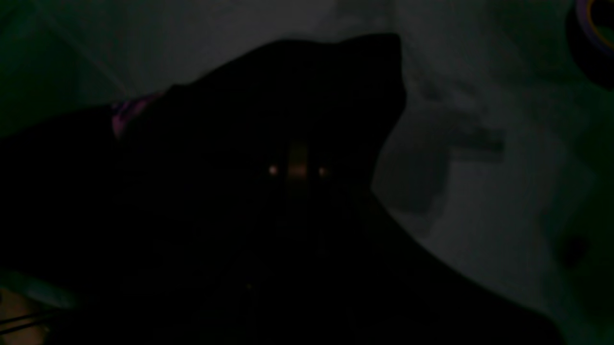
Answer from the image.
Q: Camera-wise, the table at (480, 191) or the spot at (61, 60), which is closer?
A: Pretty sure it's the table at (480, 191).
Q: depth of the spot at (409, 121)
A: About 6.6 inches.
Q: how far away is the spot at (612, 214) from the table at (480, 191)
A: About 2.5 inches, straight-line.
